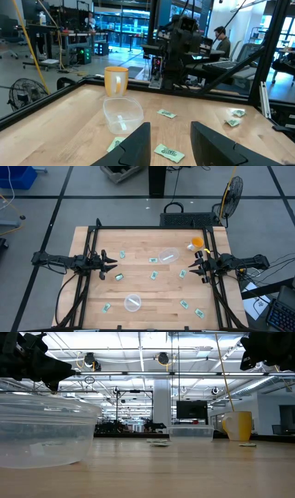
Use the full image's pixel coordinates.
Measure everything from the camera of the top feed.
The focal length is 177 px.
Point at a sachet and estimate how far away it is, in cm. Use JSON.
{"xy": [169, 153], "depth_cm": 37.6}
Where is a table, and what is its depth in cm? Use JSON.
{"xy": [206, 111], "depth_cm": 61.8}
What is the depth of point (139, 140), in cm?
7.9
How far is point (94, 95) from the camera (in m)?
0.646
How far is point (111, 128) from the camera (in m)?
0.438
